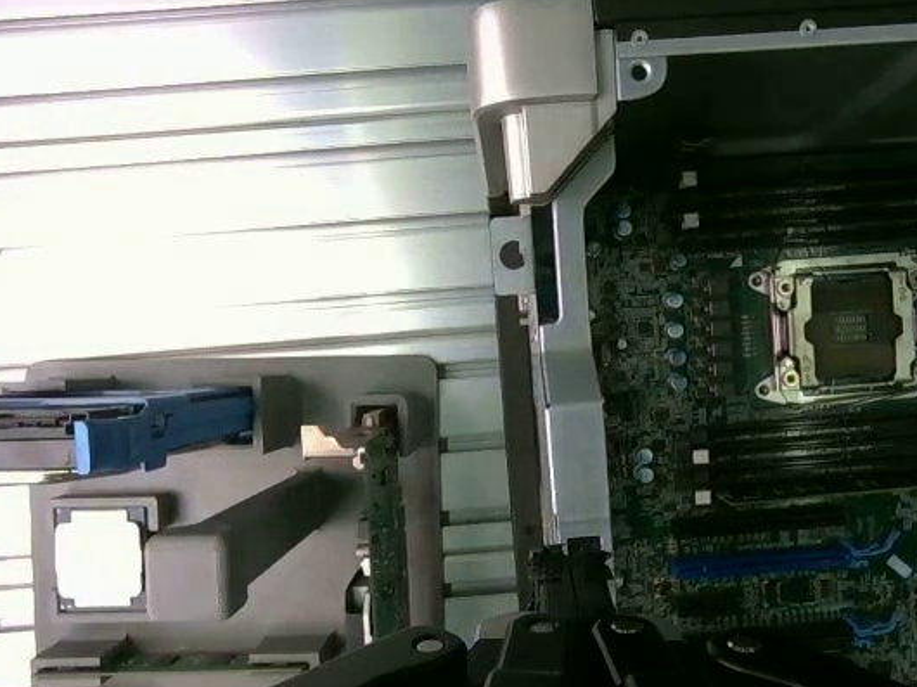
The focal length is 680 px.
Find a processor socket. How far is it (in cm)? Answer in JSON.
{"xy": [853, 314], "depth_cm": 34.7}
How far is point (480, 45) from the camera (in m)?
0.200
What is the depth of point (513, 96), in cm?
19.8
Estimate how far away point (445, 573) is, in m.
0.371
